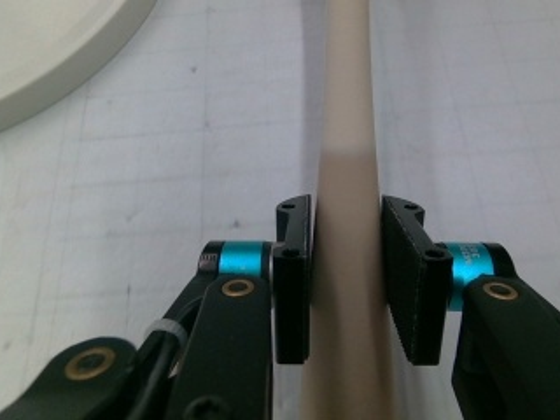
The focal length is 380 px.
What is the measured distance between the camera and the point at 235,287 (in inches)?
2.63

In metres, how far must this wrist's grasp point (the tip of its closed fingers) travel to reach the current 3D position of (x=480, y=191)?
0.055

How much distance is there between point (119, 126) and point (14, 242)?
0.054 m

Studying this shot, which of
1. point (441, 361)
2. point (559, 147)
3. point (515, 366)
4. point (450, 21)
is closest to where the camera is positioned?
point (515, 366)

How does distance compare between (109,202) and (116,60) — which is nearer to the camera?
(109,202)

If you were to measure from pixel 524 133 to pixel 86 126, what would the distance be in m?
0.165

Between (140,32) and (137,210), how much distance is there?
0.081 meters

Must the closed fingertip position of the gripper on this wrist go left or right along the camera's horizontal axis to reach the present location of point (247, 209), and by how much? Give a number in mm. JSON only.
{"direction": "left", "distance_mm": 30}

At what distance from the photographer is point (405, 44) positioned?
0.151 m

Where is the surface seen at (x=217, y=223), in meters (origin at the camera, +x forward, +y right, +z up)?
(0.133, -0.021, -0.005)

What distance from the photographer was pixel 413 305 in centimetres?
7.0

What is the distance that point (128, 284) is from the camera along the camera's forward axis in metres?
0.129

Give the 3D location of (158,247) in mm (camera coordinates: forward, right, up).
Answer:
(132, -41, -13)

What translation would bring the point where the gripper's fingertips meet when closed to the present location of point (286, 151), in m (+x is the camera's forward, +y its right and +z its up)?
(0.027, -0.016, 0.029)

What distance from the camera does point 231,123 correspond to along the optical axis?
0.478 ft

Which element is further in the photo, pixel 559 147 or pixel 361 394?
pixel 559 147

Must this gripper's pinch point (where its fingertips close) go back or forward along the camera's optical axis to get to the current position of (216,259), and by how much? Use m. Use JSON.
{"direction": "back", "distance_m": 0.036}

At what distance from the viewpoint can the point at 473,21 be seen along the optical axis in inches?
5.97

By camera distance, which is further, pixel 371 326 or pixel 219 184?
pixel 219 184

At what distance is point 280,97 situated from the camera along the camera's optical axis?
0.148m

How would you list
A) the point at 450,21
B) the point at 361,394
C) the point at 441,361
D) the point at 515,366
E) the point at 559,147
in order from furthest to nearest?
1. the point at 450,21
2. the point at 559,147
3. the point at 441,361
4. the point at 361,394
5. the point at 515,366

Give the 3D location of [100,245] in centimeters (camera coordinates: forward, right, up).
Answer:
(13.4, -6.1, -1.2)

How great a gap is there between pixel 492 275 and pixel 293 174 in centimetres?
8.1

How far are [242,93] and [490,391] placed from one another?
0.418ft

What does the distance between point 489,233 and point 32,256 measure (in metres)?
0.155

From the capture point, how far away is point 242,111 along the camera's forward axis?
0.147 meters

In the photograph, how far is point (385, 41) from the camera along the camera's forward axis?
15.2cm
